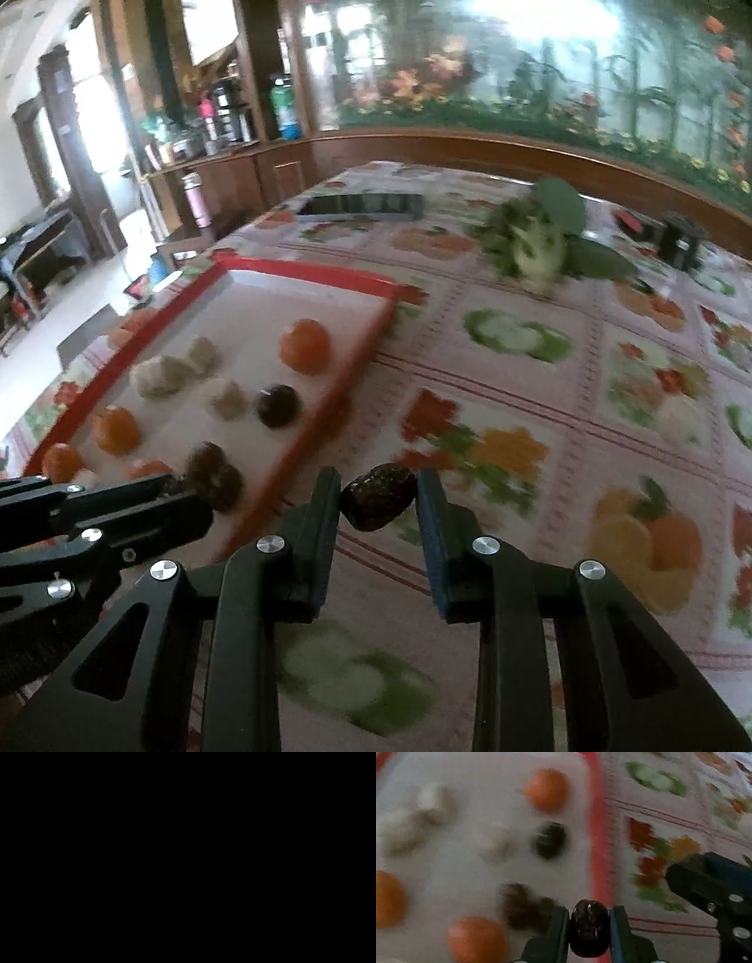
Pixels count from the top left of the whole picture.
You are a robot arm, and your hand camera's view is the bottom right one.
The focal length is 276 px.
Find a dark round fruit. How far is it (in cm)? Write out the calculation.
Position in the image: (550, 841)
Endpoints: (538, 856), (563, 826)
Size in pixels = √((563 - 538)² + (856 - 826)²) = 39 px
Physical size ≈ 2.8 cm
Distance = focal length · physical size / size in pixels = 276 · 2.8 / 39 = 19.8 cm
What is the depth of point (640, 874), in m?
0.225
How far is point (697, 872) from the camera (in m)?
0.138
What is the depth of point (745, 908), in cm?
10.3
